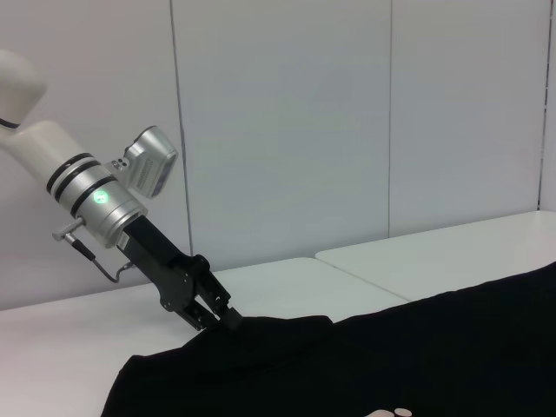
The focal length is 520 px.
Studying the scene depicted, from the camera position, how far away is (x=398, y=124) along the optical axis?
956 mm

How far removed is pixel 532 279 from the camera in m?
0.74

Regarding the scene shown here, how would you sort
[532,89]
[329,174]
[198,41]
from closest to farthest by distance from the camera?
[198,41]
[329,174]
[532,89]

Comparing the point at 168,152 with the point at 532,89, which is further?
the point at 532,89

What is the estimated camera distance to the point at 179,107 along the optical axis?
0.77 metres

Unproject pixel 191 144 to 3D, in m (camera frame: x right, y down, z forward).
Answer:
(-0.139, -0.098, 0.792)

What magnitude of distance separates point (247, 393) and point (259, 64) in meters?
0.52

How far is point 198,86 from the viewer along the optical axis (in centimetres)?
77.7

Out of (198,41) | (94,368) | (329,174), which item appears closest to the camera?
(94,368)

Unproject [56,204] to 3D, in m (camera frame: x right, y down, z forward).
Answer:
(-0.311, -0.007, 0.724)

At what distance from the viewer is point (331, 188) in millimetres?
922

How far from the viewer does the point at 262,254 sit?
0.89m

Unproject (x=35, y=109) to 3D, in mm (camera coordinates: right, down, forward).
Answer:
(-321, -130, 687)

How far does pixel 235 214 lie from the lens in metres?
0.85

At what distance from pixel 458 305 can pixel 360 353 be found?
18.6 centimetres

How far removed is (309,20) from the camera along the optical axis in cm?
83.2

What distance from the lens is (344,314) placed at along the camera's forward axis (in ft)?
2.12

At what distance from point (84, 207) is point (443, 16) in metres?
0.72

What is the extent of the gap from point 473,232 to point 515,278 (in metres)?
0.28

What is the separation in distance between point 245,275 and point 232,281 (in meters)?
0.03

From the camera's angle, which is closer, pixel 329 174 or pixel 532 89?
pixel 329 174

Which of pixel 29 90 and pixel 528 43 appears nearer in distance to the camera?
pixel 29 90

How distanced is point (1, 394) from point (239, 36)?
0.56 m
